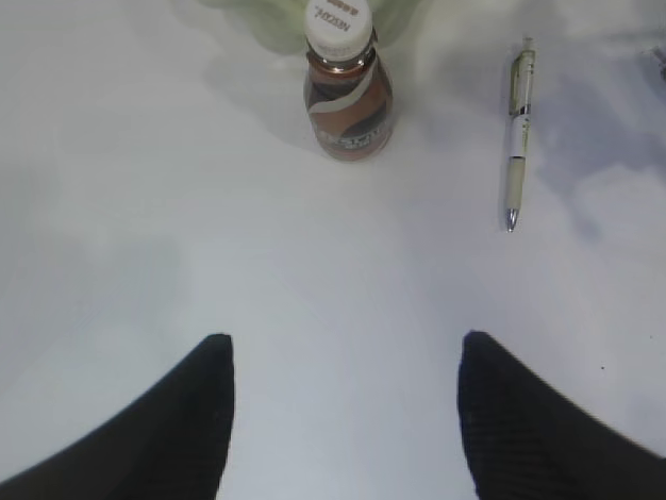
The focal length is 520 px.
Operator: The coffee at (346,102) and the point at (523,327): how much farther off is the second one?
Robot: 0.081 meters.
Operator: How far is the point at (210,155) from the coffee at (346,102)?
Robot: 0.154 meters.
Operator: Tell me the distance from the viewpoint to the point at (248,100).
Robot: 0.412 meters.
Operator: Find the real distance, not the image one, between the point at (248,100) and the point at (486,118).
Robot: 0.186 meters.
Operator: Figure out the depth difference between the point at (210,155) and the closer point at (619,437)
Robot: 0.330 meters.
